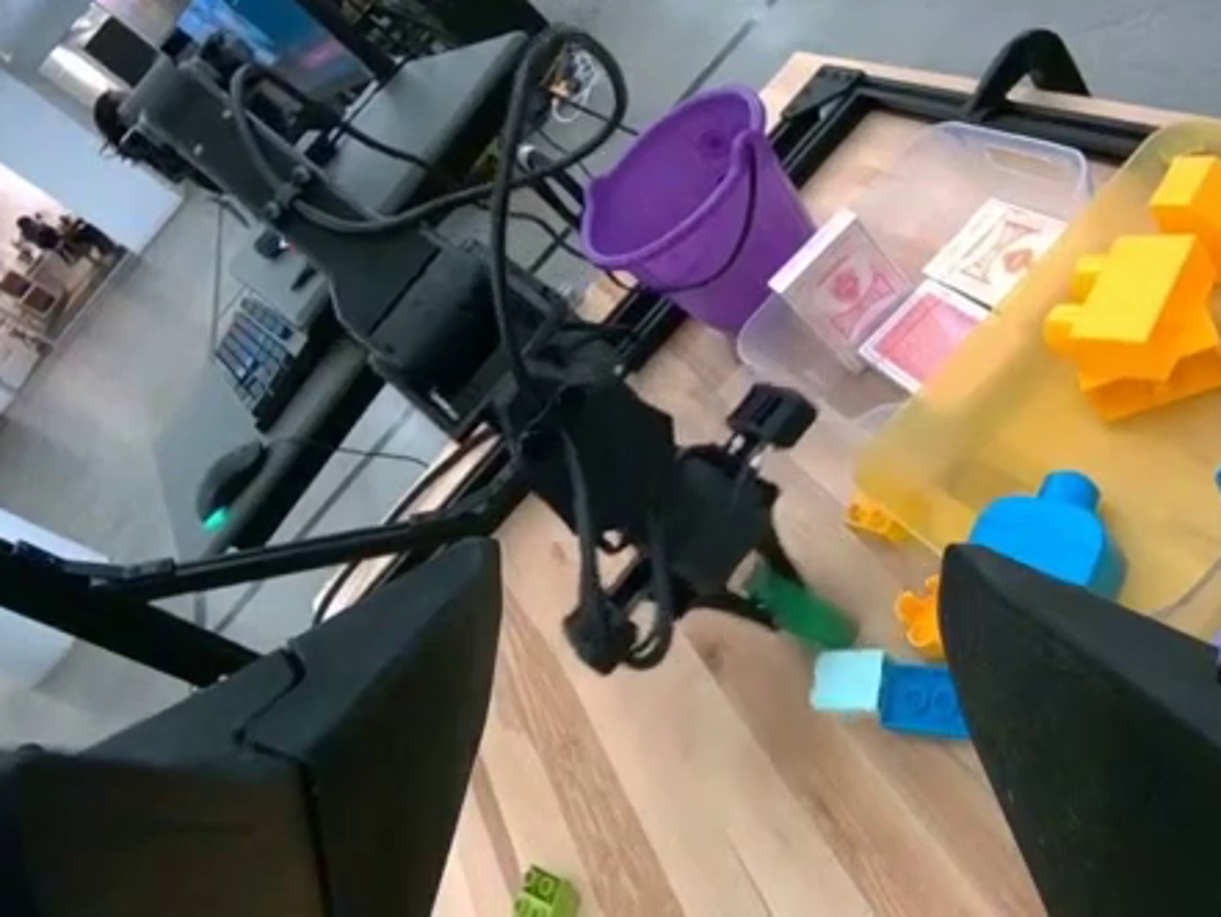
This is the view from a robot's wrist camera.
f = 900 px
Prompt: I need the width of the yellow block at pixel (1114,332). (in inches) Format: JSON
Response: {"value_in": 2.5}

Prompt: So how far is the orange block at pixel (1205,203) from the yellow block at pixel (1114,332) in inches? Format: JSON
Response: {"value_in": 3.3}

